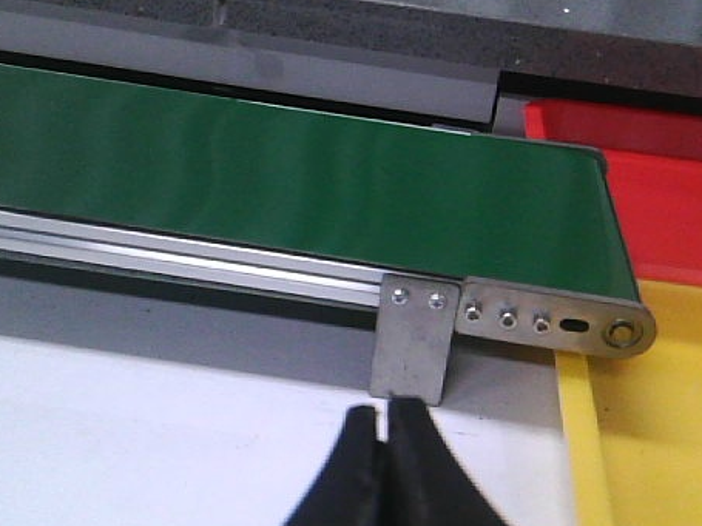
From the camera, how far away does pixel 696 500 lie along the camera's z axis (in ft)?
1.02

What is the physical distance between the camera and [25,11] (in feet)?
2.06

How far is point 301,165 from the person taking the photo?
38.8cm

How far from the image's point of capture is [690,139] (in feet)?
1.93

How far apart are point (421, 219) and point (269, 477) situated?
0.13 m

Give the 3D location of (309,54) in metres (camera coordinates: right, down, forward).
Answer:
(-0.033, -0.168, 0.613)

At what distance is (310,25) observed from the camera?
58.8 centimetres

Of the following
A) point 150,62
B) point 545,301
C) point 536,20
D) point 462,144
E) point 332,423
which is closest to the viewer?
point 545,301

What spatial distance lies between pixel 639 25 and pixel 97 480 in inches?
19.57

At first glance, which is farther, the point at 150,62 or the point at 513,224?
the point at 150,62

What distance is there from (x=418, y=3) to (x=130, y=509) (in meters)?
0.43

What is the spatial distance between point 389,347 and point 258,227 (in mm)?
78

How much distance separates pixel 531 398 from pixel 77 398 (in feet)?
0.67

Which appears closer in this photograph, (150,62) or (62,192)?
(62,192)

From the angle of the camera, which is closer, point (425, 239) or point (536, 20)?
point (425, 239)

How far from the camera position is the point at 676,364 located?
381 mm

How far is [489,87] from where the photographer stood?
0.61 meters

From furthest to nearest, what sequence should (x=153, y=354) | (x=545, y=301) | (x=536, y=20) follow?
(x=536, y=20)
(x=153, y=354)
(x=545, y=301)

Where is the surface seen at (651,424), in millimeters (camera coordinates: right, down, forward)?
(137, 74, 344)

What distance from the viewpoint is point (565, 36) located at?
55.6 centimetres

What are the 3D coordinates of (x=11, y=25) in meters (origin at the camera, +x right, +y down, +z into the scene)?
(-0.279, -0.196, 0.640)

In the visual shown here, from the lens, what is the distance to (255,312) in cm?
39.7
